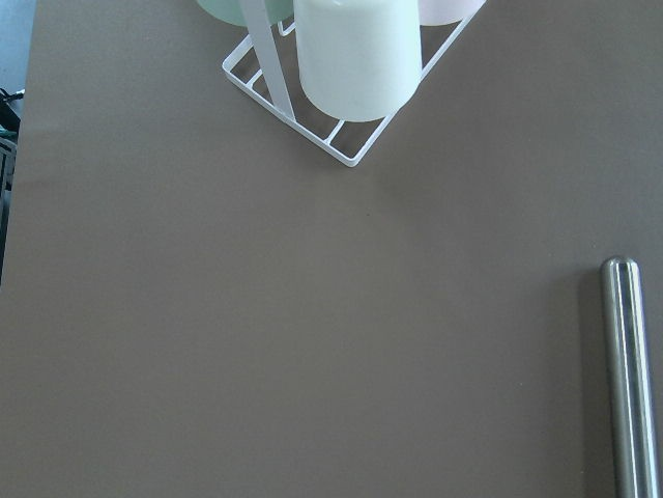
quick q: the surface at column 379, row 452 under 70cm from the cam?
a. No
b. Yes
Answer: b.
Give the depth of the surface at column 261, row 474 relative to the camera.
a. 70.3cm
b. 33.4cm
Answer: b.
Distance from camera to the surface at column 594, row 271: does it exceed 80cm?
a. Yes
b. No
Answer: b.
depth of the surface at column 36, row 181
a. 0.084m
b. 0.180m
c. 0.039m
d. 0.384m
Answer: d.
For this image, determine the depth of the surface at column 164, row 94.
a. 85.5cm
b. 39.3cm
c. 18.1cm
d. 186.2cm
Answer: b.
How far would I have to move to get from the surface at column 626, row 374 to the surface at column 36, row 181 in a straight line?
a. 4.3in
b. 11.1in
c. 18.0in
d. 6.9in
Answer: c.
